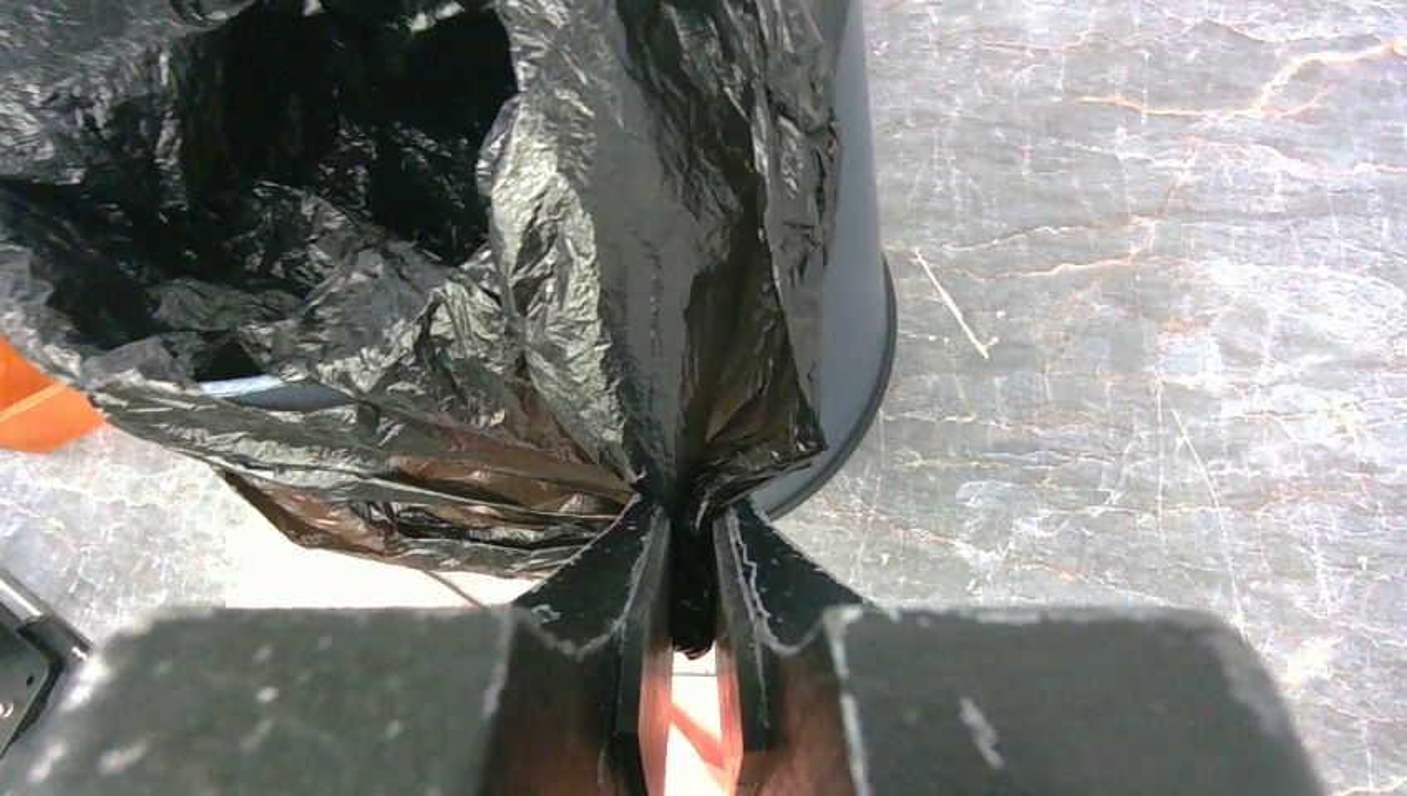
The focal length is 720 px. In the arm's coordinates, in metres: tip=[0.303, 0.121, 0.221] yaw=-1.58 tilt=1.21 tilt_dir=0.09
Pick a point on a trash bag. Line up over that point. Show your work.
Trash bag: pixel (457, 208)
Where the gripper would land: (692, 480)
Offset right in the picture ≈ -0.084 m
Offset up in the picture ≈ 0.095 m
Picture right, in the arm's axes = (cos(yaw), sin(yaw)) = (cos(-1.58), sin(-1.58)) = (-0.009, -1.000)
Picture up, in the arm's axes = (-sin(yaw), cos(yaw)) = (1.000, -0.009)
Move = offset right * picture right + offset up * picture up = -0.084 * (-0.009, -1.000) + 0.095 * (1.000, -0.009) = (0.096, 0.083) m
Target = tip + move = (0.303, 0.121) + (0.096, 0.083) = (0.399, 0.204) m
Distance to move = sqrt(0.096^2 + 0.083^2) = 0.127 m
Lined up already (within 0.02 m)? 0.127 >= 0.02, so no
